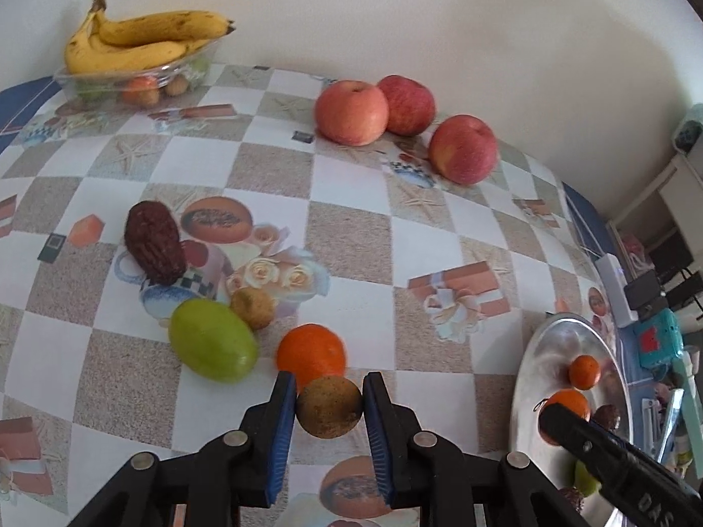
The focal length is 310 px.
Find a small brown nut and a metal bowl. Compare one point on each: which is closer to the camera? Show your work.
Small brown nut: at (251, 303), depth ≈ 16.8 cm
Metal bowl: at (563, 338), depth ≈ 23.5 cm
Comparison: 16.8 < 23.5
Closer: small brown nut
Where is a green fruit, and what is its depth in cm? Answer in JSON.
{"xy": [209, 338], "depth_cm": 14.2}
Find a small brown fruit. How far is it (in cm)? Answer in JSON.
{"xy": [330, 404], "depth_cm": 11.3}
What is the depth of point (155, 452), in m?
0.137
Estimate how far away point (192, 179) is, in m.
0.217
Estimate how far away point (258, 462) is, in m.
0.070
